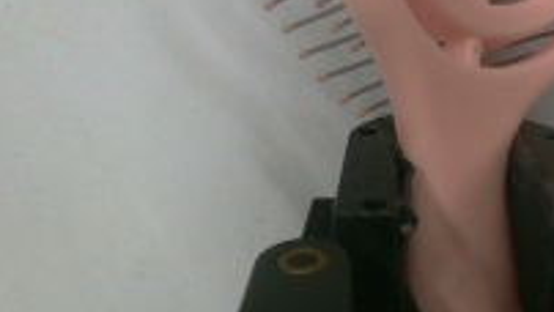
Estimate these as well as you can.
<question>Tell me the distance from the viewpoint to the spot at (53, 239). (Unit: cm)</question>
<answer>Around 12.4 cm</answer>
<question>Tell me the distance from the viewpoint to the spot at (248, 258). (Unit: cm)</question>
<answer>Around 12.0 cm</answer>
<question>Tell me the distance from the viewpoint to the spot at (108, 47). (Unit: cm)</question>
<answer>Around 13.1 cm</answer>
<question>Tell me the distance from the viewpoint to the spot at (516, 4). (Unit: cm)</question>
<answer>Around 8.4 cm</answer>
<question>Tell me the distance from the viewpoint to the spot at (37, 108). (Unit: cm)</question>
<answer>Around 13.0 cm</answer>
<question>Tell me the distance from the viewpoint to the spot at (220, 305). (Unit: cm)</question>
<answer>Around 11.9 cm</answer>
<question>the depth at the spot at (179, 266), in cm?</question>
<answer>Around 12.1 cm</answer>
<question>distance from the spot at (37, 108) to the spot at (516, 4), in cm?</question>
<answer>Around 9.5 cm</answer>
